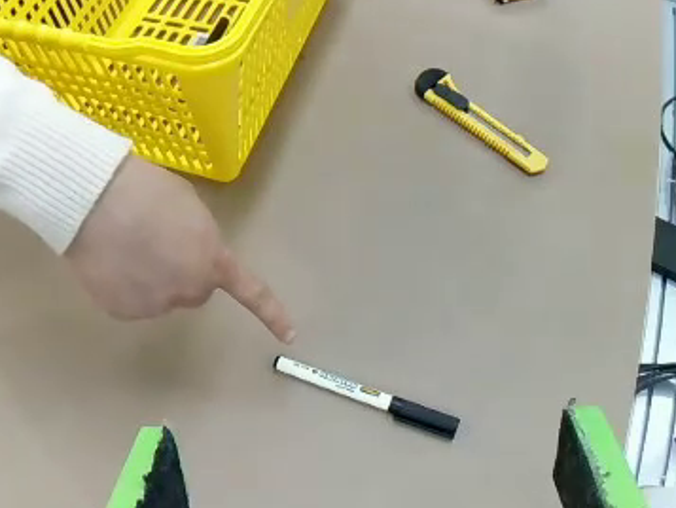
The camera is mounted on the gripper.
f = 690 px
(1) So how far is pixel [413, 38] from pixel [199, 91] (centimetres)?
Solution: about 29.8 centimeters
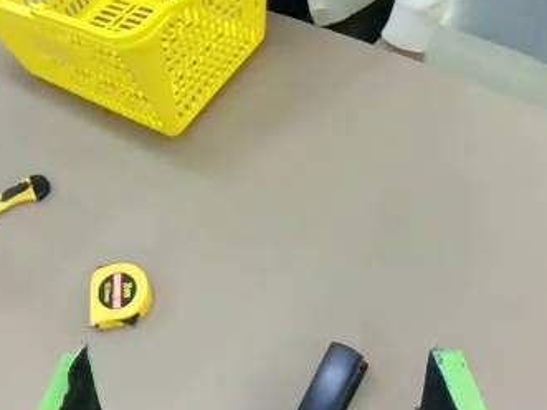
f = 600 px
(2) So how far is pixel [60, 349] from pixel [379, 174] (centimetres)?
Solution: about 36.4 centimeters
